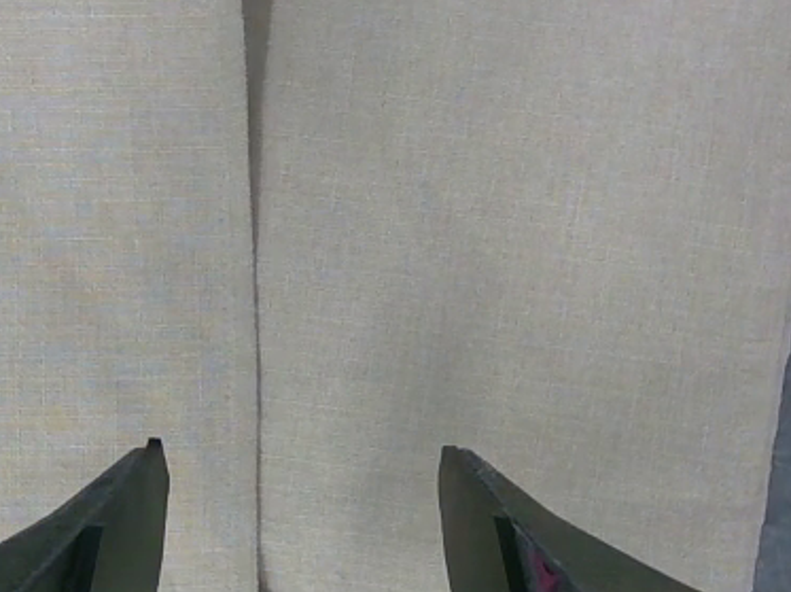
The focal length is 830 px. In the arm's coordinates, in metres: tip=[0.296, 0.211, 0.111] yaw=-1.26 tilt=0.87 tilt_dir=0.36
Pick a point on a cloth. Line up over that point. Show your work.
Cloth: at (312, 164)
Spot straight below the gripper: (325, 422)
Error right in the picture ≈ -0.003 m
Error up in the picture ≈ 0.076 m
Picture right, in the arm's axes = (cos(yaw), sin(yaw)) = (cos(-1.26), sin(-1.26)) = (0.306, -0.952)
Picture up, in the arm's axes = (-sin(yaw), cos(yaw)) = (0.952, 0.306)
Move = error right × picture right + error up × picture up = -0.003 × (0.306, -0.952) + 0.076 × (0.952, 0.306) = (0.071, 0.026) m
New position = tip + move = (0.296, 0.211) + (0.071, 0.026) = (0.367, 0.237) m
Distance to move = √(0.071² + 0.026²) = 0.076 m
Lined up to begin with (within 0.02 m)? 0.076 ≥ 0.02, so no
